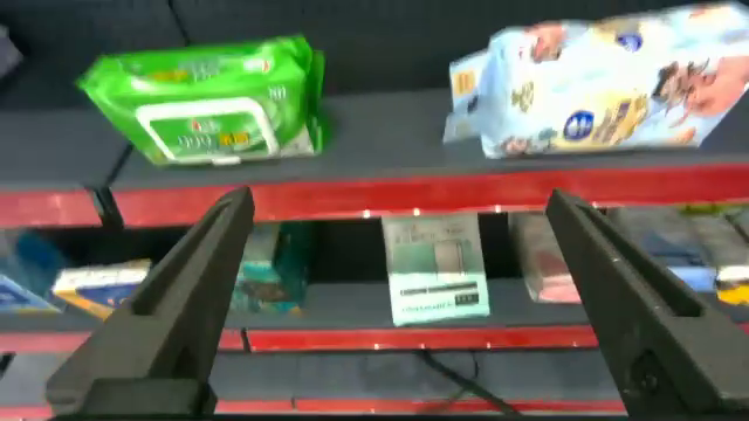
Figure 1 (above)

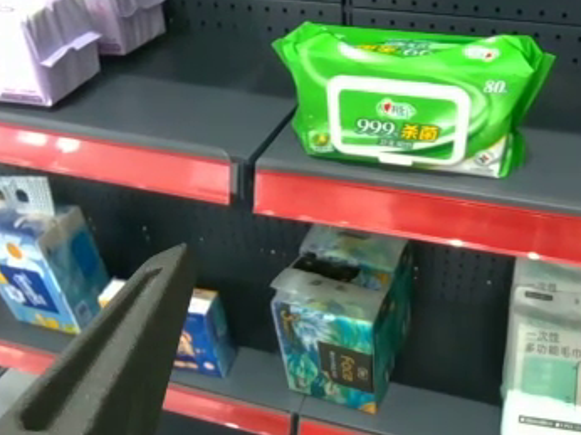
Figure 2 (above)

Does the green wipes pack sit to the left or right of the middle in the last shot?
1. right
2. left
1.
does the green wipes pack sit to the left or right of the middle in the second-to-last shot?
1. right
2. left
2.
